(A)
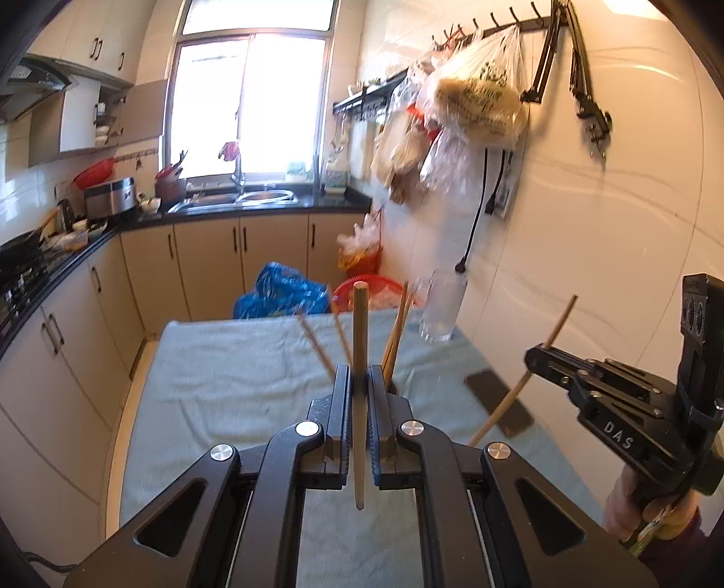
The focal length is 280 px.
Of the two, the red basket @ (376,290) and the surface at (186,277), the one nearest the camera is the red basket @ (376,290).
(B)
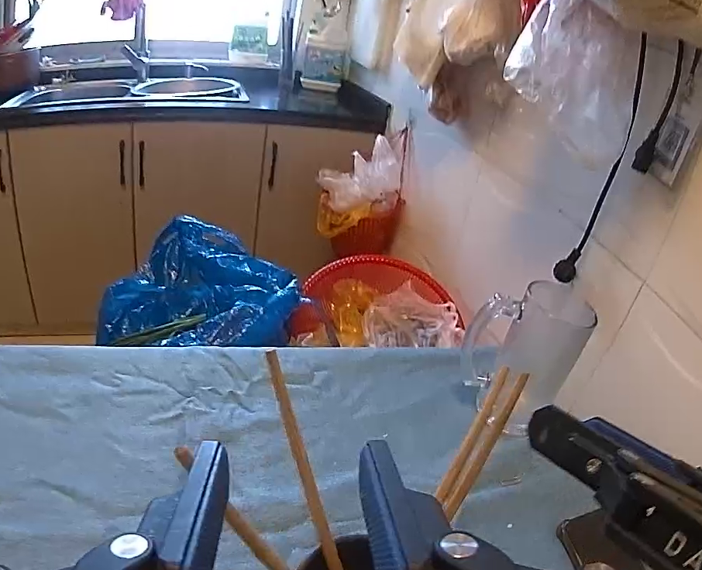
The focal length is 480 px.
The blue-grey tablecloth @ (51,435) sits 34.2 centimetres from the camera.
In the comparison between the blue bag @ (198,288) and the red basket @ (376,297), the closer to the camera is the blue bag.
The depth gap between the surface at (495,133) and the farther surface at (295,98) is 55.6 centimetres.
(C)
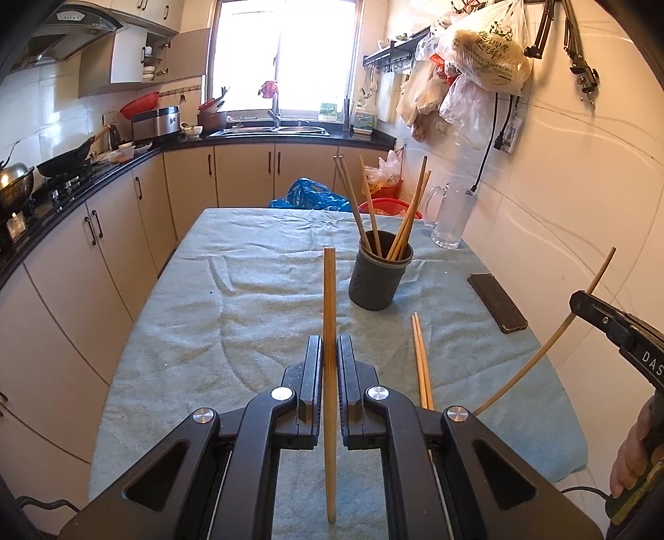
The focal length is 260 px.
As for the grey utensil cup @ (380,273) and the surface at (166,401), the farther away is the grey utensil cup @ (380,273).
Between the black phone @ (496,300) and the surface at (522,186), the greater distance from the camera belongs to the surface at (522,186).
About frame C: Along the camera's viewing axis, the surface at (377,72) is 136.4 centimetres out.
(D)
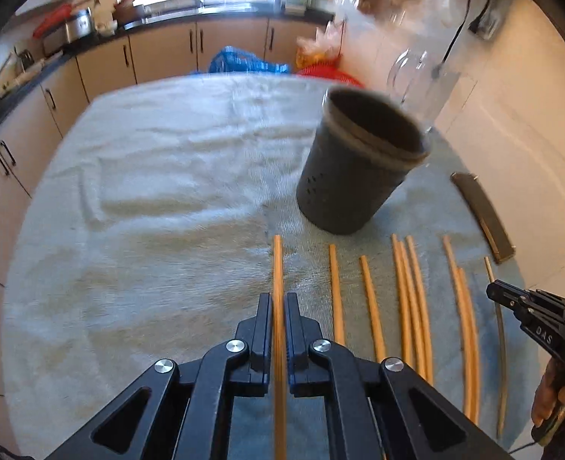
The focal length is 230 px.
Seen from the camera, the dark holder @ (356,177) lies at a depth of 14.2 centimetres.
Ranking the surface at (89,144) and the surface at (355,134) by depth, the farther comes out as the surface at (89,144).
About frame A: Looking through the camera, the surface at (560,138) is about 41.2 centimetres away.
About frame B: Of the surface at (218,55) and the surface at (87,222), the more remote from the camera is the surface at (218,55).
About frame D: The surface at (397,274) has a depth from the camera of 18.6 centimetres.
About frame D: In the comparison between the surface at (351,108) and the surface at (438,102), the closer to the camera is the surface at (351,108).
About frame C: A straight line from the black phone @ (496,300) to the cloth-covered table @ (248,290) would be 46.8 centimetres long.
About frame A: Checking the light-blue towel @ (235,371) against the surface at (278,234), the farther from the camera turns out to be the surface at (278,234).
